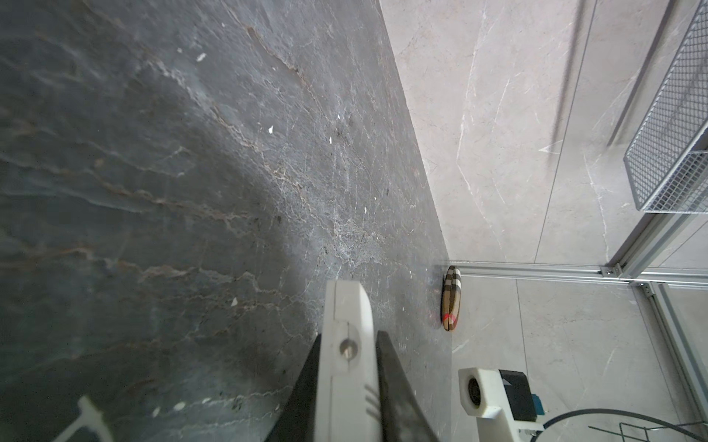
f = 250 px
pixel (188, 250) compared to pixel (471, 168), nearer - Pixel (188, 250).
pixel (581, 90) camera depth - 34.8 cm.
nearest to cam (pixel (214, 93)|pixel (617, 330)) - Pixel (214, 93).
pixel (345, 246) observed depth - 19.2 cm.
